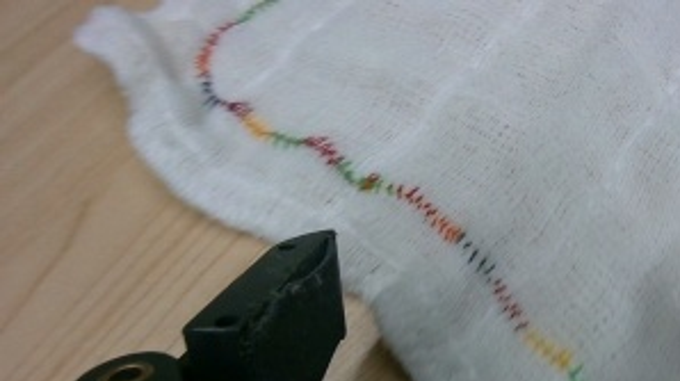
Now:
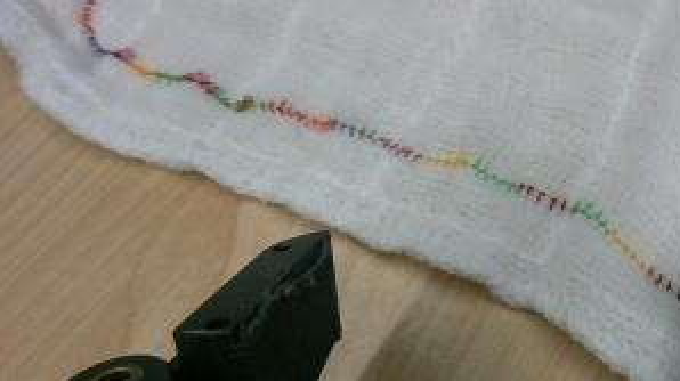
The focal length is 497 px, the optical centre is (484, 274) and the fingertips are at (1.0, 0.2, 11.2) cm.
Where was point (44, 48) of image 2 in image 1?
[158, 93]
